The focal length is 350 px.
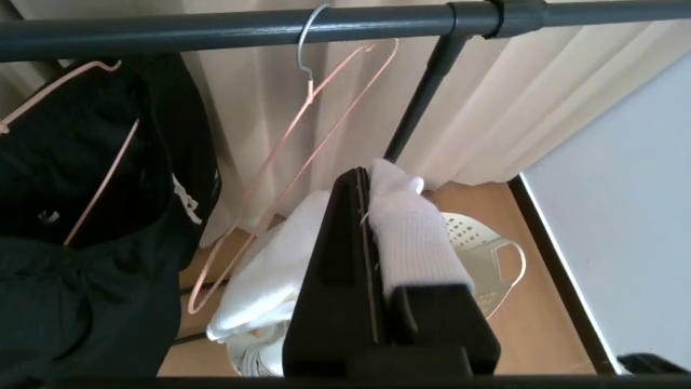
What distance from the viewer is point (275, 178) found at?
42.55 inches

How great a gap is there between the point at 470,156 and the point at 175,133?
3.513 feet

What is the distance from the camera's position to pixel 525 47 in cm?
75.5

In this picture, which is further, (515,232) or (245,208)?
(515,232)

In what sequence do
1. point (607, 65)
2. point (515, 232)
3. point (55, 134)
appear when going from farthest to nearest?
point (515, 232), point (607, 65), point (55, 134)

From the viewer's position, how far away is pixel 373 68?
731 millimetres

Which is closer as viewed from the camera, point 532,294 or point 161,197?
point 161,197

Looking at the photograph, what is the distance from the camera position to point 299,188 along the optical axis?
3.826 ft

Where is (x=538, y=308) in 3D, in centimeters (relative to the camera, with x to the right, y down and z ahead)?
(81.7, 47.6, 146.6)

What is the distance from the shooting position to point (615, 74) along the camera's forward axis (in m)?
0.940

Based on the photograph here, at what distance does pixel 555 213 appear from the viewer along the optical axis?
1439 millimetres

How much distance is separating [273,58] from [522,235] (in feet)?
4.543

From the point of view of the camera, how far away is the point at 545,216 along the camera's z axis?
4.900 ft

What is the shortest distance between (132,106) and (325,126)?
1.678 ft

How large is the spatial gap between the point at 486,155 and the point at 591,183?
14.94 inches

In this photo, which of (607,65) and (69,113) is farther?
(607,65)

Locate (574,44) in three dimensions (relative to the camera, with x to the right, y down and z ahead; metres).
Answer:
(0.521, -0.338, 0.784)

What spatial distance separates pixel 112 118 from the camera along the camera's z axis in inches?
14.98

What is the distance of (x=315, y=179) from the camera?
3.732 ft

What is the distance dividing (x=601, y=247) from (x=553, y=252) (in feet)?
0.762

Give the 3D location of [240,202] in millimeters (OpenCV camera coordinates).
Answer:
(-332, 24, 1130)

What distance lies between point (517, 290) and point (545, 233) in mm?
273

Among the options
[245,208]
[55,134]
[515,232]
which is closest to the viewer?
[55,134]
